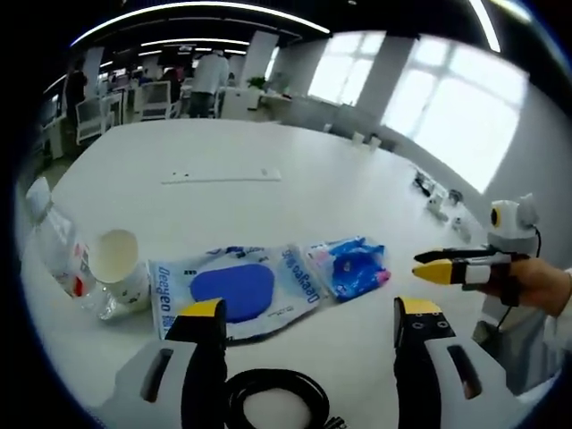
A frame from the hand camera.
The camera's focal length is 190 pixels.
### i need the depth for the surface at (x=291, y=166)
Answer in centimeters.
Maybe 54.9 cm.

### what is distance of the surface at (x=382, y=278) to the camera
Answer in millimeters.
The depth is 297 mm.

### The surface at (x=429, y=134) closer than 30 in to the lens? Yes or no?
No

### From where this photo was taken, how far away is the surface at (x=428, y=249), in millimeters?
Estimated at 443 mm.

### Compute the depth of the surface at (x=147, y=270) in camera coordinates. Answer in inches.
It's about 6.3 in away.

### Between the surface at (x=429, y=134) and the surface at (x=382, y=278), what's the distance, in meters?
They're about 2.444 m apart.

